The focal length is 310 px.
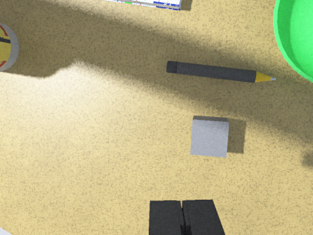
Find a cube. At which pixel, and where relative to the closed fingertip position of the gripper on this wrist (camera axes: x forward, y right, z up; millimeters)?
[210,136], offset (160, 41, 25)

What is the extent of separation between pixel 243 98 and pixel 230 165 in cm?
7.5

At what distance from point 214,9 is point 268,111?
0.119 metres

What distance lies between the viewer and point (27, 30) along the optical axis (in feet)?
1.151

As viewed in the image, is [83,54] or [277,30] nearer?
[277,30]

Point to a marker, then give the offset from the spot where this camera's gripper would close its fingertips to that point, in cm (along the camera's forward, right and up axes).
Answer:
[216, 72], offset (17.3, 5.0, 8.8)

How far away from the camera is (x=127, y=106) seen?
1.129 feet

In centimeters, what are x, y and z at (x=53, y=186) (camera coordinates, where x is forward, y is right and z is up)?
(37.0, -12.3, -8.3)

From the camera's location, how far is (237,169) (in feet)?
1.096

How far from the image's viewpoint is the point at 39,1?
0.345 m

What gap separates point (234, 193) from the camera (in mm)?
338

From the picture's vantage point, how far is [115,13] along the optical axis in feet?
1.094

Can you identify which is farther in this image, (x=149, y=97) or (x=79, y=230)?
(x=79, y=230)

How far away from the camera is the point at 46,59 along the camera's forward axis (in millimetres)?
352

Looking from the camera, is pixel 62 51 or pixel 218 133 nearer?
pixel 218 133

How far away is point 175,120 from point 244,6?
5.41 inches

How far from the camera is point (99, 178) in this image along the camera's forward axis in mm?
360

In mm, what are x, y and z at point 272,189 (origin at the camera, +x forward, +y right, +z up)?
(331, 124, -77)

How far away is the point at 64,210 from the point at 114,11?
0.780ft
